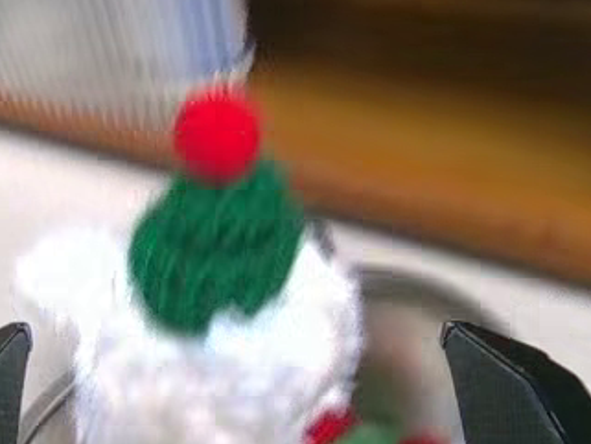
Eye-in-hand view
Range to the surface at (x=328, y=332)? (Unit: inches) It's 6.1 inches away.
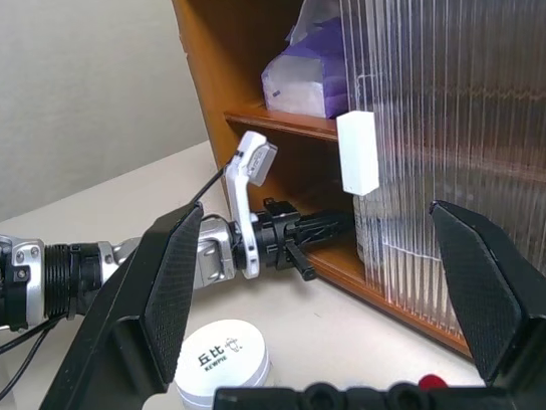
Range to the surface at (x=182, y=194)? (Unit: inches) It's 24.4 inches away.
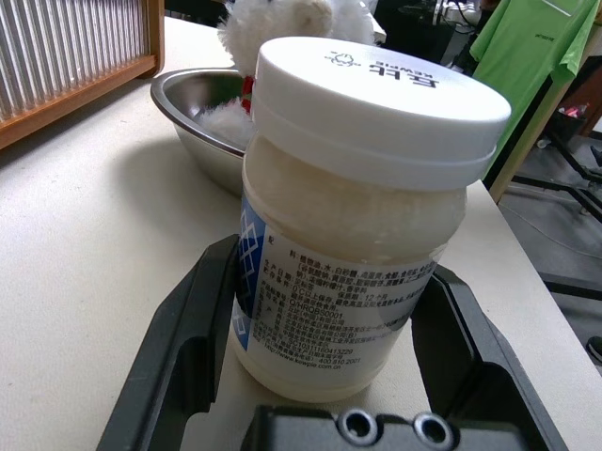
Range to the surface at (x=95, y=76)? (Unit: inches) It's 10.2 inches away.
